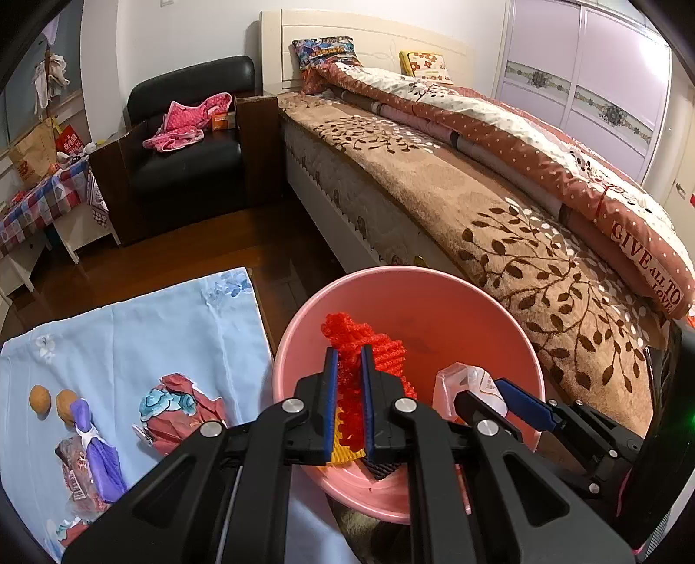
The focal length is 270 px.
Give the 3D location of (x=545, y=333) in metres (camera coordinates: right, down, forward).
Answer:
(0.237, 0.057, 0.255)

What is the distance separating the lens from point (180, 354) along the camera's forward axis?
0.21 m

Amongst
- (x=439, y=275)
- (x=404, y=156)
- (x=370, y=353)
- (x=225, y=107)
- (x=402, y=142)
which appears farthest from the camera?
(x=225, y=107)

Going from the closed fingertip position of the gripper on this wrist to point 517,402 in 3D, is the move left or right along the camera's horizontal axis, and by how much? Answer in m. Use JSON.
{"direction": "right", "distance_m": 0.115}

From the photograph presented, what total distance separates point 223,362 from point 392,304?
177 millimetres

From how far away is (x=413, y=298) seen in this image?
0.28 m

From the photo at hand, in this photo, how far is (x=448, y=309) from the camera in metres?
0.27

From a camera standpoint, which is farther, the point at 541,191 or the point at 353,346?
the point at 541,191

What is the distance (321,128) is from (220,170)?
55.3 cm

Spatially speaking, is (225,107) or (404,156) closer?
(404,156)

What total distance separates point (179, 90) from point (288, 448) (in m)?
1.72

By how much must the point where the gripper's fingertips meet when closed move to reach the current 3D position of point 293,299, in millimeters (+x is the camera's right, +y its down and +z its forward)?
(-184, 9, 752)

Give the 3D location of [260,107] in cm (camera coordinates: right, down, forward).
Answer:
(-36.7, -74.2, 88.7)

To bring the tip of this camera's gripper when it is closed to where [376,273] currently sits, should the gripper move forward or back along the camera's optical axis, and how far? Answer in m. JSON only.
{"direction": "forward", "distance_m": 0.118}

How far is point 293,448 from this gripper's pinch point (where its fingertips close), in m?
0.07

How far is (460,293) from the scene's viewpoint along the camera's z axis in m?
0.25

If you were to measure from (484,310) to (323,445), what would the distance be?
22.9cm

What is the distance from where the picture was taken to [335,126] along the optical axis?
0.70 metres

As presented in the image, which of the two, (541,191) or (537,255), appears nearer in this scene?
(537,255)

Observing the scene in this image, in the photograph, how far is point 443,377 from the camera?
0.546 ft

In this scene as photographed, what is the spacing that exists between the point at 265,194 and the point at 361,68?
85.4cm

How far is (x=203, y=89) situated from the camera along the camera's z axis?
1.02 meters

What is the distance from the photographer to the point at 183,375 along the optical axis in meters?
0.18

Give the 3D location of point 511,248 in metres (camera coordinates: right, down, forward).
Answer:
(0.230, -0.053, 0.326)

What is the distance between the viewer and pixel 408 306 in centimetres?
28.2

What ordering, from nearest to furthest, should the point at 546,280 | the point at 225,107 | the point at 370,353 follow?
1. the point at 370,353
2. the point at 546,280
3. the point at 225,107

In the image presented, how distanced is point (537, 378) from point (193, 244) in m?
1.23
